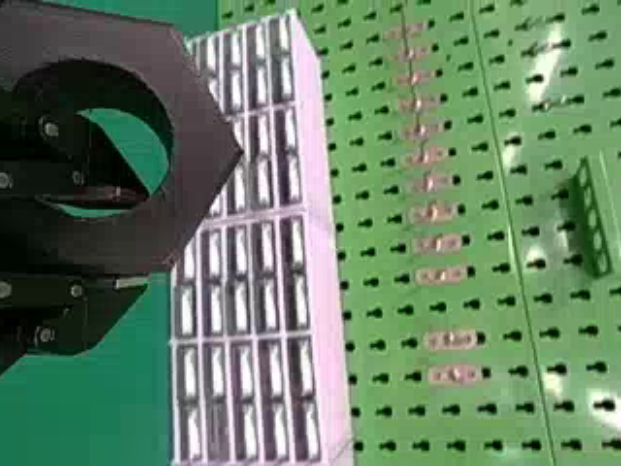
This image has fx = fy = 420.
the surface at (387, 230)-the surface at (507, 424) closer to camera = The surface at (507, 424).
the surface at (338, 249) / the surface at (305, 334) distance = 20.7 centimetres.
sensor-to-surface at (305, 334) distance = 53.9 centimetres.
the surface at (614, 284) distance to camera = 57.5 centimetres.
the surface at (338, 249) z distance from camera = 71.1 centimetres.
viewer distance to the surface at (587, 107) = 63.3 centimetres.
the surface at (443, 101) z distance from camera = 71.0 centimetres.
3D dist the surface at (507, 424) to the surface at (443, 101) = 51.2 centimetres.
